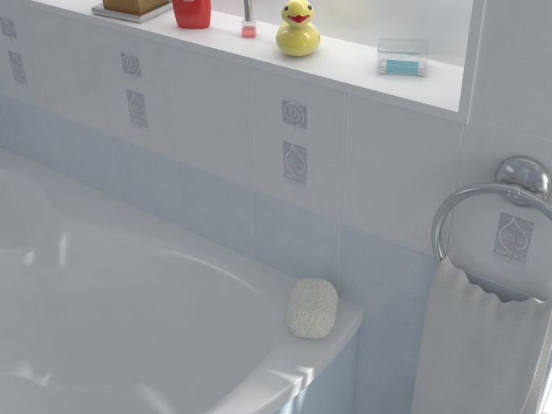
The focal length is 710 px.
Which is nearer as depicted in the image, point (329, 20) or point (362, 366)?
point (329, 20)

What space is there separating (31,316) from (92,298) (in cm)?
23

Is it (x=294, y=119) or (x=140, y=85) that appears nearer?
(x=294, y=119)

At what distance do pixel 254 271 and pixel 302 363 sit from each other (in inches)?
13.5

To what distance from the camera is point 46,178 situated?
7.31ft

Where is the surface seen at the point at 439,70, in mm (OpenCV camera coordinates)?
(332, -276, 1448)

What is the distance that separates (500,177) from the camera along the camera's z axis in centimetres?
128

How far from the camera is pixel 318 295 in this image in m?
1.61

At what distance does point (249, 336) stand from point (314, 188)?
43cm

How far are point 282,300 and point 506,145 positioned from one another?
2.25ft

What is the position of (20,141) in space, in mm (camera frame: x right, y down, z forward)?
(-833, -212, 2312)

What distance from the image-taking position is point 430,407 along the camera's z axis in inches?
63.2

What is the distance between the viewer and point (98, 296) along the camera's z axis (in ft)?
6.55

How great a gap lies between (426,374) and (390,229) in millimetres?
336

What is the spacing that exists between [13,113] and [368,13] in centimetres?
126

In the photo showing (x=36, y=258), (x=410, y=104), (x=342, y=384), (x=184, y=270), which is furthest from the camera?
(x=36, y=258)

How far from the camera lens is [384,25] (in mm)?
1525

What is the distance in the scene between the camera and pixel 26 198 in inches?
87.4

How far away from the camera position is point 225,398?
4.81ft

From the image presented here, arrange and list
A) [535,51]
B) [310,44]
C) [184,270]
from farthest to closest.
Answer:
[184,270] → [310,44] → [535,51]

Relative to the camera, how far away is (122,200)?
2103mm

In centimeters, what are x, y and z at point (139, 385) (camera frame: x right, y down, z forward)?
(-39, 51, 201)
